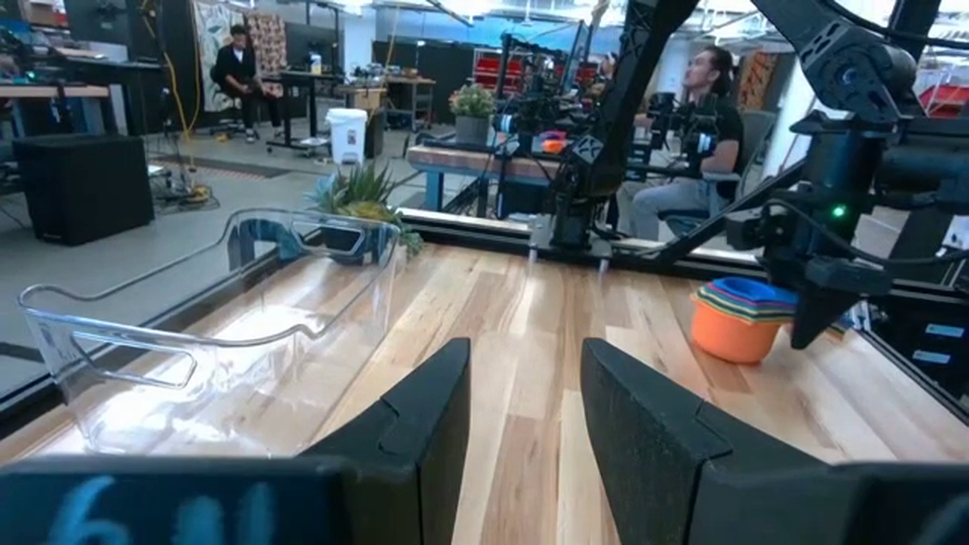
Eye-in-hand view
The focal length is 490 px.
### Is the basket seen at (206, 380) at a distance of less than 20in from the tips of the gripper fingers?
yes

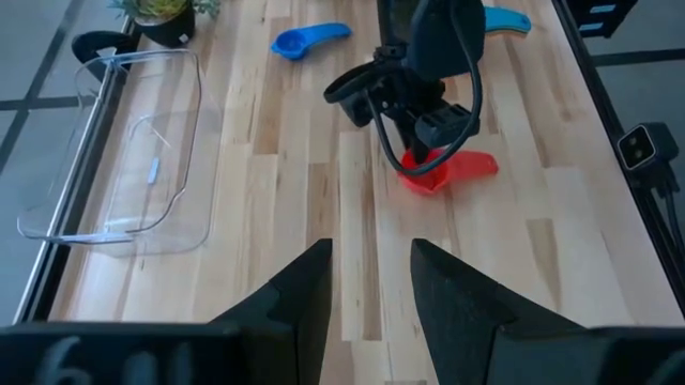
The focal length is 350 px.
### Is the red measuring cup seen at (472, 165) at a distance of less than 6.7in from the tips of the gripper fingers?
no

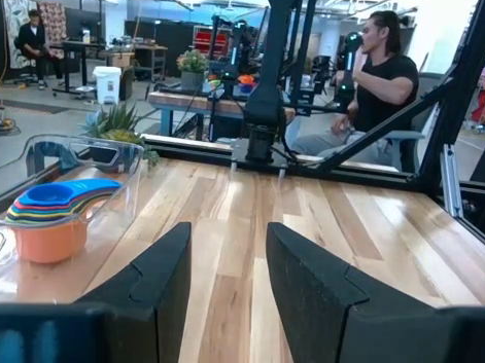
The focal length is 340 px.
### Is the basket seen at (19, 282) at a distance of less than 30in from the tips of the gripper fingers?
yes

